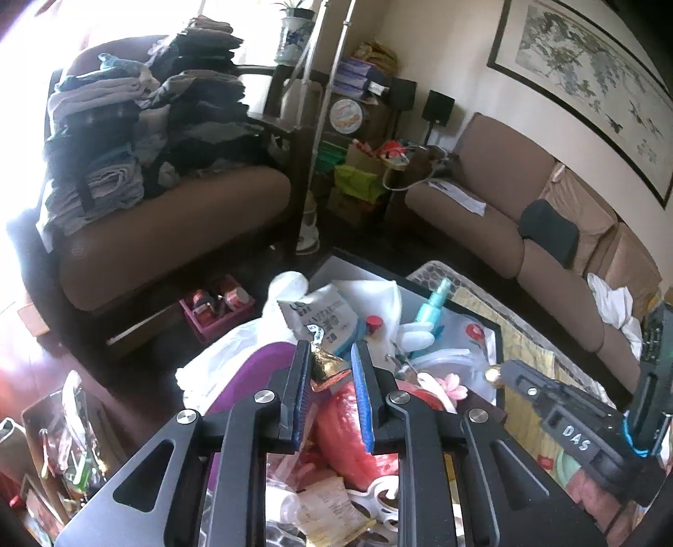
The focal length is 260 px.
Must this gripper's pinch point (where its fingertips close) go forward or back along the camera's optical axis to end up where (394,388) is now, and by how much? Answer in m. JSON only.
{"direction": "back", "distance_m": 0.045}

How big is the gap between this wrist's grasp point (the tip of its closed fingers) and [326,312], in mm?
118

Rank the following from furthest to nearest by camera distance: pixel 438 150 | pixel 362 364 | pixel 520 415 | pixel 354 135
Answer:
pixel 354 135 > pixel 438 150 > pixel 520 415 > pixel 362 364

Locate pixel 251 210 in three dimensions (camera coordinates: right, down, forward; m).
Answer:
(-0.223, -0.194, 0.687)

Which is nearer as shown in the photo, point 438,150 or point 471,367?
point 471,367

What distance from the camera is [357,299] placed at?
34.8 cm

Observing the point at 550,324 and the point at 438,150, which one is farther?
the point at 438,150

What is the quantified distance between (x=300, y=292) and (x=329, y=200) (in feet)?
4.27

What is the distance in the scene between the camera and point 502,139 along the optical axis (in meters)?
1.16

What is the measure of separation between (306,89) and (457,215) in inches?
31.74

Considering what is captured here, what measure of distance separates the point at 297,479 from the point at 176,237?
1.843 ft

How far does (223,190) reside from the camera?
0.61m

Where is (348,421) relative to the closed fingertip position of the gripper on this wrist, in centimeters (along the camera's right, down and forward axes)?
(1.2, 6.6, 3.3)

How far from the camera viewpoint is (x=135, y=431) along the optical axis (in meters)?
0.48

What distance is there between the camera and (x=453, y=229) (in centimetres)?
102.5

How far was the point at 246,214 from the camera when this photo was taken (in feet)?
2.24

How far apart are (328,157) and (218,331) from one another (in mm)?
1174

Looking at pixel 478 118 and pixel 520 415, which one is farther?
pixel 478 118

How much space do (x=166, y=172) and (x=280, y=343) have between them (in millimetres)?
616

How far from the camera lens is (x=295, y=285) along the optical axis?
0.26 m

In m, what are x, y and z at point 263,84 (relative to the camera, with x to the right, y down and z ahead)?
(-0.281, -0.806, 0.824)

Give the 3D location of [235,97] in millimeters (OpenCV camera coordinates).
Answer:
(-302, -578, 633)

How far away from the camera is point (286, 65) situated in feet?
2.38

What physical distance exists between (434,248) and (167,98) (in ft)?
4.01

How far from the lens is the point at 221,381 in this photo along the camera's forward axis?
0.455ft

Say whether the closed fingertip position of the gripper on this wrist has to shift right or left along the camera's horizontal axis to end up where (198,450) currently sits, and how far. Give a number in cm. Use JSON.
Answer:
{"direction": "left", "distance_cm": 3.9}

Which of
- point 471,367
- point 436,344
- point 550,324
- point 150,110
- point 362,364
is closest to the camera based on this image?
point 362,364
